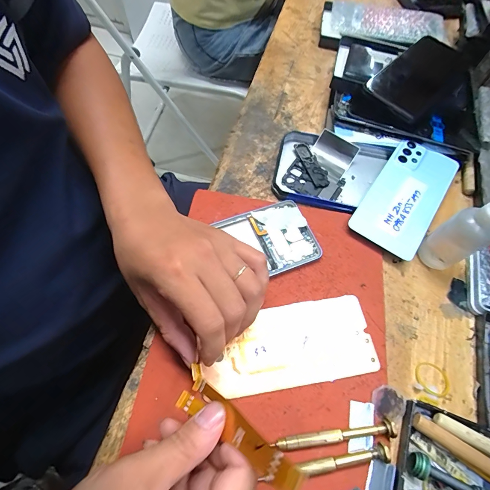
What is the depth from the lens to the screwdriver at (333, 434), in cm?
24.2
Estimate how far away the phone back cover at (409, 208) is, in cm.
34.3
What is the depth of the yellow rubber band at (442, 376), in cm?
27.0
